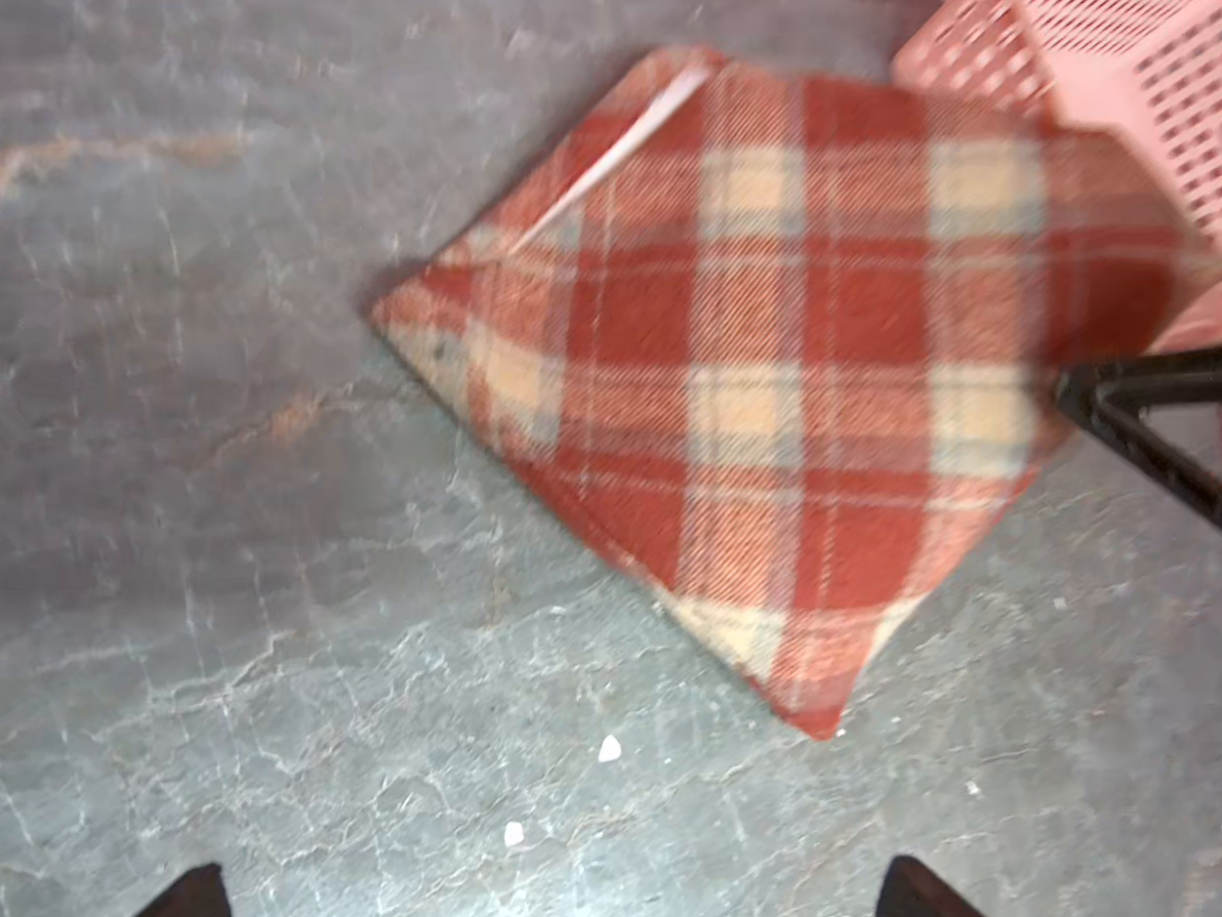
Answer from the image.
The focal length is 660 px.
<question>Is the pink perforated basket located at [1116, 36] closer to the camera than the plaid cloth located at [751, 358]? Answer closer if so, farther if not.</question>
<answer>farther</answer>
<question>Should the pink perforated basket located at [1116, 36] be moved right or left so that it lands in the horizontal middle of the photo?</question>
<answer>left</answer>
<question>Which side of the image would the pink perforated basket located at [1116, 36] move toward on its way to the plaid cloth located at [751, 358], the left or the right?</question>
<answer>left</answer>
